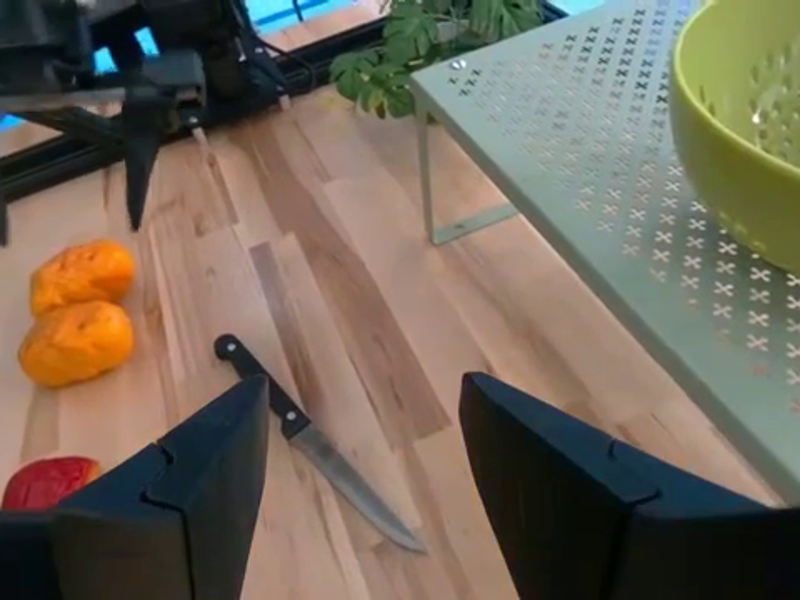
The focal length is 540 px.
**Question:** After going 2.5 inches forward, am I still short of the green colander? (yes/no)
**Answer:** yes

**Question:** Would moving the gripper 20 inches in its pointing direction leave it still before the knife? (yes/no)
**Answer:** no

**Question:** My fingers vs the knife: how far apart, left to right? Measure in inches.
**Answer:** left by 1.0 inches

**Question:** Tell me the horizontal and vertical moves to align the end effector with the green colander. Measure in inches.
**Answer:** right by 6.2 inches, up by 2.7 inches

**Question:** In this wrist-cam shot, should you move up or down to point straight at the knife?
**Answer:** down

